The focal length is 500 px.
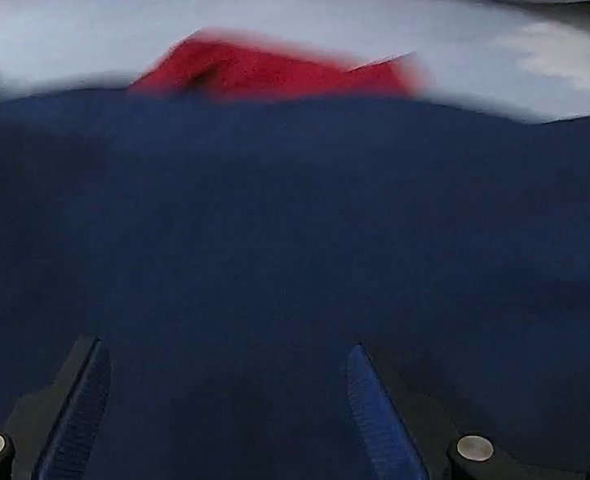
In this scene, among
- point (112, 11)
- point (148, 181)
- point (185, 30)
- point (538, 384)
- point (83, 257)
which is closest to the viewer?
point (538, 384)

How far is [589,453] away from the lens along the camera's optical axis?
11.7cm

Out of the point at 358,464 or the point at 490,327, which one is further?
the point at 490,327

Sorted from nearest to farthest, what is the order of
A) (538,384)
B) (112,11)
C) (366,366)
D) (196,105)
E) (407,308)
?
(366,366), (538,384), (407,308), (196,105), (112,11)

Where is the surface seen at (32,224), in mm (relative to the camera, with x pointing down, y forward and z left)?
(-6, 187, 106)

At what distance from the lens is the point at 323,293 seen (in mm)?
158

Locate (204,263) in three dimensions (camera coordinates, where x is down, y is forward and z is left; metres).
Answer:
(0.008, 0.169, 0.030)

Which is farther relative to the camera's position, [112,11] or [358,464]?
[112,11]

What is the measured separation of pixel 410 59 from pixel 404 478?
0.889 ft

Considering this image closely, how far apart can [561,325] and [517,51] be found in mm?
226

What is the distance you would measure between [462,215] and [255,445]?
0.10 meters

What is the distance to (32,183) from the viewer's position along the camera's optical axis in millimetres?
204

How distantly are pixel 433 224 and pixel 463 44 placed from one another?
19.5 centimetres

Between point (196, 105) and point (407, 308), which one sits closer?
point (407, 308)

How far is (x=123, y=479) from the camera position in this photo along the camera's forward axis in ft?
0.40

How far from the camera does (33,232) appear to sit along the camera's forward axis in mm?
184

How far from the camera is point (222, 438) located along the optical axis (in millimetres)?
131

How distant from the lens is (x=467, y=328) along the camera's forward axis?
14.6cm

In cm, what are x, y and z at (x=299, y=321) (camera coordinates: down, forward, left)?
(2.5, 15.2, -0.1)

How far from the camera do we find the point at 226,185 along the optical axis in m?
0.19

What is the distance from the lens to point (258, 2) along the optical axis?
0.37 m

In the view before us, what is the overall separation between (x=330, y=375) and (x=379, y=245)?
0.05 m

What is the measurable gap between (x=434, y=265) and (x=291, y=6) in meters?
0.28
